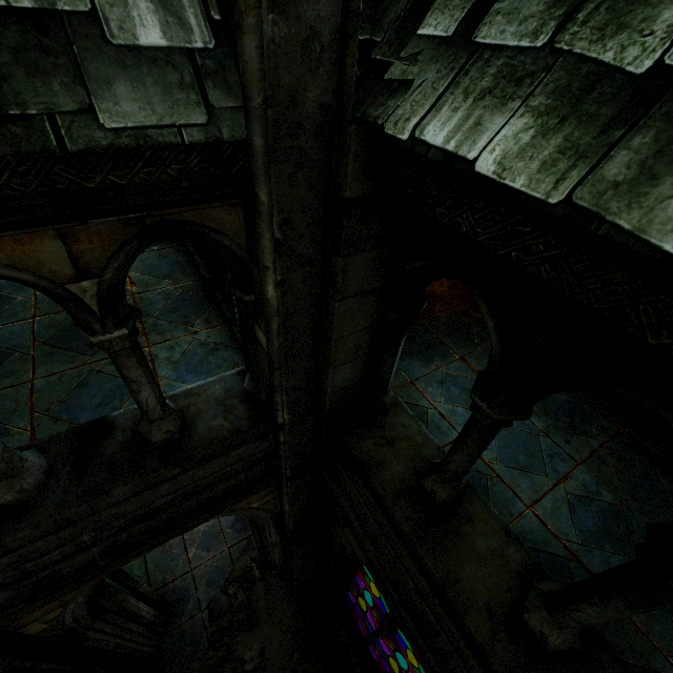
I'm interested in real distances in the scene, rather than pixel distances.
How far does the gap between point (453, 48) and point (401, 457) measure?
107 inches

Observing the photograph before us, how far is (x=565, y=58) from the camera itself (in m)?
1.07

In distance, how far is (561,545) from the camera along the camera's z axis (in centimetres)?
330

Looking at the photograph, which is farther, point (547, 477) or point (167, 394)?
point (547, 477)

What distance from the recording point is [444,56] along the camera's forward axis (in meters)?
1.39

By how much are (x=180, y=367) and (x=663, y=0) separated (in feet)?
16.4

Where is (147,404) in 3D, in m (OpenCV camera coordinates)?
(-1.45, 0.52, 2.59)

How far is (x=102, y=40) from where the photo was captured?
1.22m

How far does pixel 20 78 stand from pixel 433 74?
1504 mm

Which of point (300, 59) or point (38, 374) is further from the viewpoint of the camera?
point (38, 374)

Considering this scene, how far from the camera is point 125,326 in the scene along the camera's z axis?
203 cm

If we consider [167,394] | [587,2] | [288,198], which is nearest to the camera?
[587,2]

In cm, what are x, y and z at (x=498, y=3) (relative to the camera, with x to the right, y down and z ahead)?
(62, -128, 129)

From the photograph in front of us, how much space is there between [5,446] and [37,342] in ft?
10.8

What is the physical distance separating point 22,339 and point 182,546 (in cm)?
552

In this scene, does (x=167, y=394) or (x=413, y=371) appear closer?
(x=167, y=394)

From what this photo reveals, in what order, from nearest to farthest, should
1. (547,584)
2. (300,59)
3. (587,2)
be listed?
(587,2) < (300,59) < (547,584)

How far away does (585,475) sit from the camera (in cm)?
384

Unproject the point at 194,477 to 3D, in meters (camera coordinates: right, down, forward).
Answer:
(-1.38, 1.37, 3.25)

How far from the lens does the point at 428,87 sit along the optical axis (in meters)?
1.40

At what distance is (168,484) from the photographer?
310 centimetres

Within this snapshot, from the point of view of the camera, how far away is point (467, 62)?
4.32 ft

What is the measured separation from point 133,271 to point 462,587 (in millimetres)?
6678
